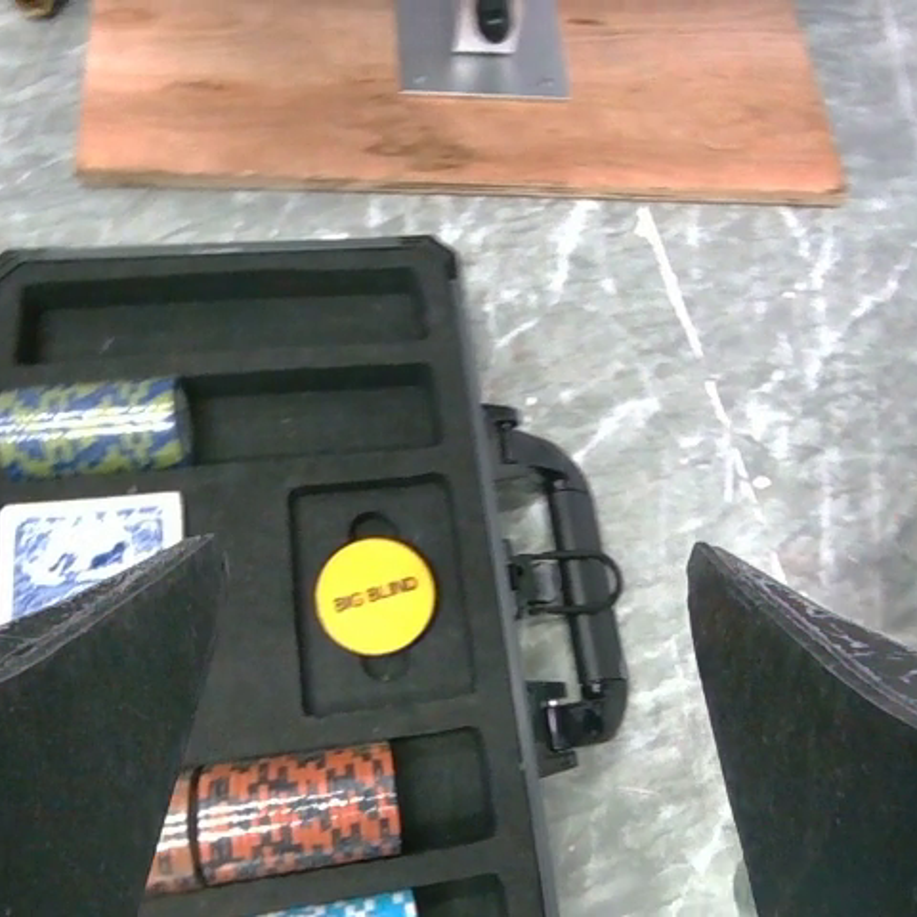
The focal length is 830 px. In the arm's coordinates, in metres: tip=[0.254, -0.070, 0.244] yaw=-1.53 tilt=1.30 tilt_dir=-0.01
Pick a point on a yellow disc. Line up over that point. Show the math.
Yellow disc: pixel (373, 587)
Where the gripper would land: (393, 700)
Error right in the picture ≈ -0.010 m
Error up in the picture ≈ 0.045 m
Picture right, in the arm's axes = (cos(yaw), sin(yaw)) = (cos(-1.53), sin(-1.53)) = (0.041, -0.999)
Picture up, in the arm's axes = (-sin(yaw), cos(yaw)) = (0.999, 0.041)
Move = error right * picture right + error up * picture up = -0.010 * (0.041, -0.999) + 0.045 * (0.999, 0.041) = (0.045, 0.012) m
Target = tip + move = (0.254, -0.070) + (0.045, 0.012) = (0.299, -0.058) m
Distance to move = sqrt(0.045^2 + 0.012^2) = 0.047 m
Lined up before the move (within 0.02 m)? 0.047 >= 0.02, so no
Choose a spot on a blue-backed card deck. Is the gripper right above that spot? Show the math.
Blue-backed card deck: pixel (69, 543)
Where the gripper would land: (393, 700)
Error right in the picture ≈ -0.125 m
Error up in the picture ≈ 0.051 m
Picture right, in the arm's axes = (cos(yaw), sin(yaw)) = (cos(-1.53), sin(-1.53)) = (0.041, -0.999)
Picture up, in the arm's axes = (-sin(yaw), cos(yaw)) = (0.999, 0.041)
Move = error right * picture right + error up * picture up = -0.125 * (0.041, -0.999) + 0.051 * (0.999, 0.041) = (0.046, 0.127) m
Target = tip + move = (0.254, -0.070) + (0.046, 0.127) = (0.300, 0.057) m
Distance to move = sqrt(0.046^2 + 0.127^2) = 0.135 m
Lined up (within 0.02 m)? 0.135 >= 0.02, so no
